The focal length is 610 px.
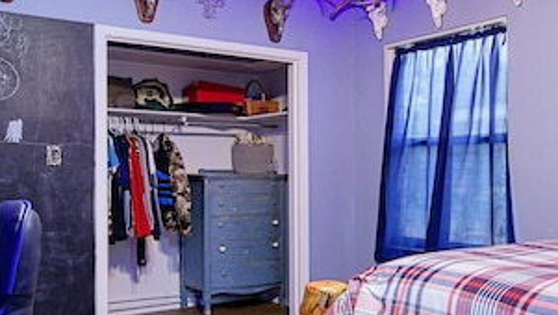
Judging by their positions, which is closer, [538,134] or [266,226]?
[538,134]

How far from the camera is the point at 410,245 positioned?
3.80 m

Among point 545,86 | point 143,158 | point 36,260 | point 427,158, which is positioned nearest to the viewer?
point 36,260

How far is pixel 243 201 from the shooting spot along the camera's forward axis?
4701 millimetres

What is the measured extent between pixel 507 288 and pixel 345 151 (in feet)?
9.13

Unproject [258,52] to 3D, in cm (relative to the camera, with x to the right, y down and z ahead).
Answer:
(-13, -66, 389)

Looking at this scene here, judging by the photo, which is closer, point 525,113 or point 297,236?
point 525,113

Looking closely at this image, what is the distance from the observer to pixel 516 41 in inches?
128

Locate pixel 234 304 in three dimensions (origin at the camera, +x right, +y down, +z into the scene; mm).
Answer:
(-356, 1187, 4922)

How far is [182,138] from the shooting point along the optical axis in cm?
502

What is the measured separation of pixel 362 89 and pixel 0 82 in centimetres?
227

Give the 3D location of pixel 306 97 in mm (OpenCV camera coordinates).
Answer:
(188, -401, 4103)

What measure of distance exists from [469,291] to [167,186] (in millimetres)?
3304

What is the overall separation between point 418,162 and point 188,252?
2039 mm

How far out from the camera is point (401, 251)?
3.85 meters

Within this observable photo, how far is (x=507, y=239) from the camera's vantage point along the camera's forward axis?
3254mm

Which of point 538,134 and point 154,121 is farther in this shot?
point 154,121

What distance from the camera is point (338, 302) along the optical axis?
6.22 ft

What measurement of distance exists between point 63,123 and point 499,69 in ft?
7.77

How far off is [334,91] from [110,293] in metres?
2.27

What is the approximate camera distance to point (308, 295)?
6.96ft

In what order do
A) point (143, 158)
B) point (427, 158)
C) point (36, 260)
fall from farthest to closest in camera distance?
point (143, 158), point (427, 158), point (36, 260)

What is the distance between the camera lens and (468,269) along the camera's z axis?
1673mm
